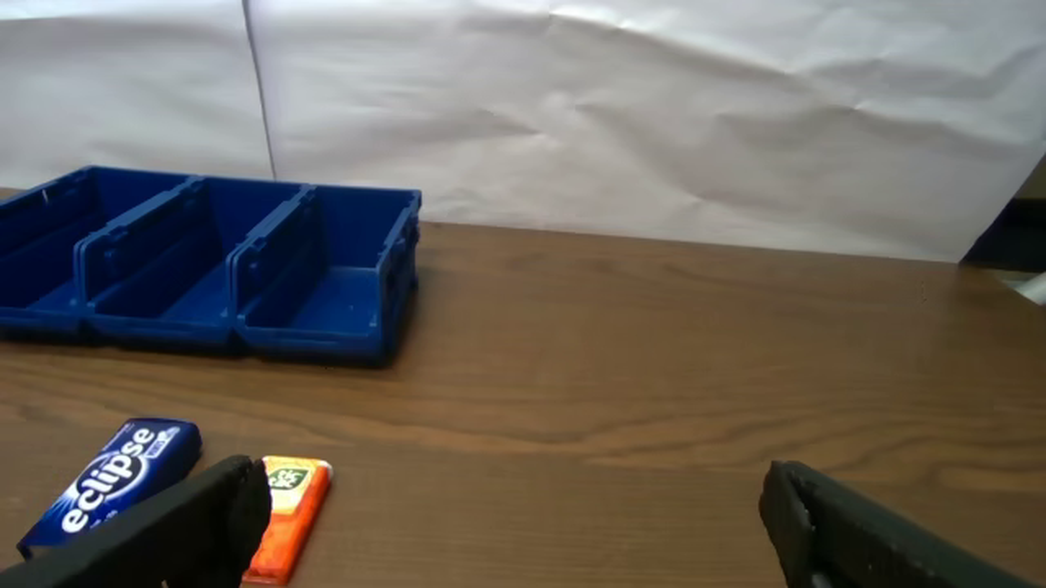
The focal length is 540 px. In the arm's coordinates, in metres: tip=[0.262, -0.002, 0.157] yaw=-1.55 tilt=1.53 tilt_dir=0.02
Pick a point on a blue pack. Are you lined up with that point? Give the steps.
Blue pack: pixel (143, 463)
Going straight down, the gripper lands: below the image
Offset right in the image ≈ -0.183 m
Offset up in the image ≈ 0.114 m
Image right, in the arm's axes = (cos(yaw), sin(yaw)) = (cos(-1.55), sin(-1.55)) = (0.021, -1.000)
Image up, in the arm's axes = (-sin(yaw), cos(yaw)) = (1.000, 0.021)
Move = offset right * image right + offset up * image up = -0.183 * (0.021, -1.000) + 0.114 * (1.000, 0.021) = (0.110, 0.185) m
New position = tip + move = (0.262, -0.002) + (0.110, 0.185) = (0.372, 0.183) m
Length of the move = sqrt(0.110^2 + 0.185^2) = 0.215 m
Lined up (within 0.02 m)? 0.215 >= 0.02, so no
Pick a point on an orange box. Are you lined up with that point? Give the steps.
Orange box: pixel (299, 476)
Going straight down, the gripper lands: below the image
Offset right in the image ≈ -0.107 m
Offset up in the image ≈ 0.119 m
Image right, in the arm's axes = (cos(yaw), sin(yaw)) = (cos(-1.55), sin(-1.55)) = (0.021, -1.000)
Image up, in the arm's axes = (-sin(yaw), cos(yaw)) = (1.000, 0.021)
Move = offset right * image right + offset up * image up = -0.107 * (0.021, -1.000) + 0.119 * (1.000, 0.021) = (0.117, 0.109) m
New position = tip + move = (0.262, -0.002) + (0.117, 0.109) = (0.379, 0.107) m
Length of the move = sqrt(0.117^2 + 0.109^2) = 0.160 m
Lined up (within 0.02 m)? 0.160 >= 0.02, so no
